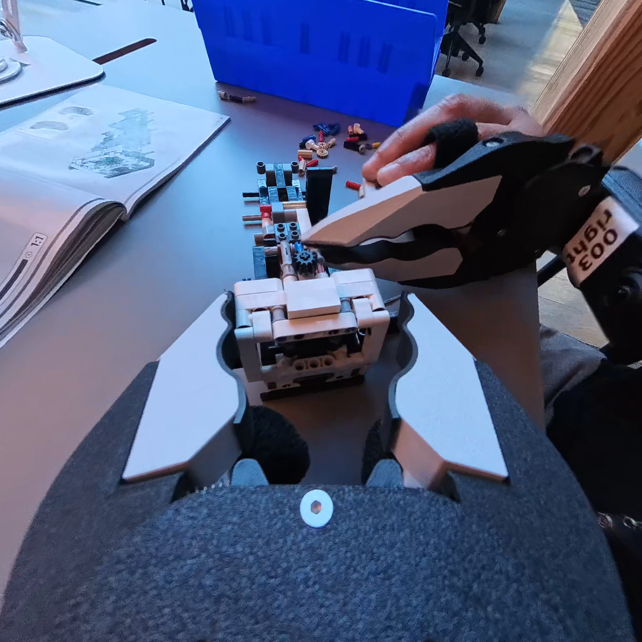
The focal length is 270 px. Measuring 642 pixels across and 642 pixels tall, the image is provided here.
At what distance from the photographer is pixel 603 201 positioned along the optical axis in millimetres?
144

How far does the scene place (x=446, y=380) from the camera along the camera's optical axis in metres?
0.082

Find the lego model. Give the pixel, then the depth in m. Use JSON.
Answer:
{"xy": [306, 312], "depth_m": 0.120}

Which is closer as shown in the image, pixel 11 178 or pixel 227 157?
pixel 11 178

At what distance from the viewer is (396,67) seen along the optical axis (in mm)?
300

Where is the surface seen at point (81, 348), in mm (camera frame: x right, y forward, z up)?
(-151, 170, -18)

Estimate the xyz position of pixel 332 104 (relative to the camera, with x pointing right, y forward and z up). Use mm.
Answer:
(15, 352, 284)

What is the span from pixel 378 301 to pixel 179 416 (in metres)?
0.094

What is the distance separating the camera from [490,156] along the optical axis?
12.3cm

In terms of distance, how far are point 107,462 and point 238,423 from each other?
0.029 m

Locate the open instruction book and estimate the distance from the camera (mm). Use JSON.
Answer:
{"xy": [104, 156], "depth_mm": 263}

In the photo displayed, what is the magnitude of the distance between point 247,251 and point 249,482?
19.5cm

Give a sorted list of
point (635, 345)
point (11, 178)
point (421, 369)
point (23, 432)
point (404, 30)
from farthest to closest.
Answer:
1. point (404, 30)
2. point (11, 178)
3. point (23, 432)
4. point (635, 345)
5. point (421, 369)

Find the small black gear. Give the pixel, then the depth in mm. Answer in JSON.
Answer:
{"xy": [305, 261], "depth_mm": 134}

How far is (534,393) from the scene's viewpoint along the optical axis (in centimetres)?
18.2

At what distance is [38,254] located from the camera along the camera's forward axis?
0.184 m

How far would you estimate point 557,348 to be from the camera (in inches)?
15.07

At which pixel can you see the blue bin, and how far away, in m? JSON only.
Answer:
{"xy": [319, 52], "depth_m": 0.309}

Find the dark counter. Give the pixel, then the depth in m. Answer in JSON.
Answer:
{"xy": [156, 278], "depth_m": 0.202}

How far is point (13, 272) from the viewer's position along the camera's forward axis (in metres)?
0.182

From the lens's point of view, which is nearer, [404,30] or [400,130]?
[400,130]

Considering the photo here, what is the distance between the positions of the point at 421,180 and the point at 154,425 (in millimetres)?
144
